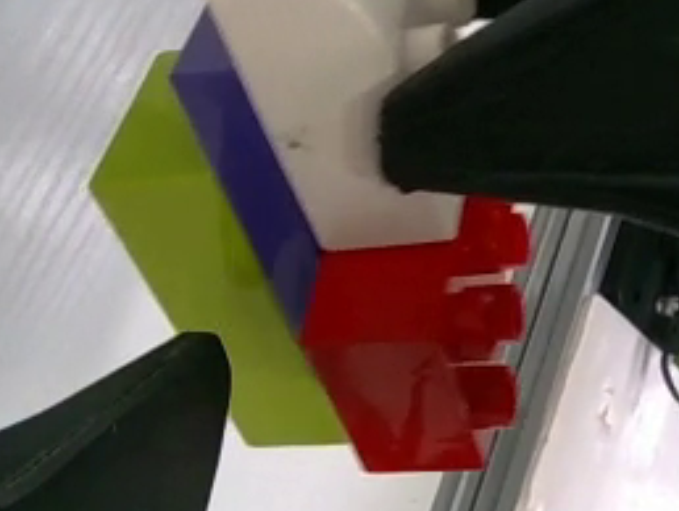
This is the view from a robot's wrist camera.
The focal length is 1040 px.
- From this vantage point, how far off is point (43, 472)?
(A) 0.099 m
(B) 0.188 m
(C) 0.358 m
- A
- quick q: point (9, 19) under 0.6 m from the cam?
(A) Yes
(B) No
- A
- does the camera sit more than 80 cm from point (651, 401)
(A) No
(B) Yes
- A
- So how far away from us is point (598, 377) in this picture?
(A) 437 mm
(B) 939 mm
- A
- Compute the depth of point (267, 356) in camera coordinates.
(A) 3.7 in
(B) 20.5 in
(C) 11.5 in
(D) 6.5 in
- D
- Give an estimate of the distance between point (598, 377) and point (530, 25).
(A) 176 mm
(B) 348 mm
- B
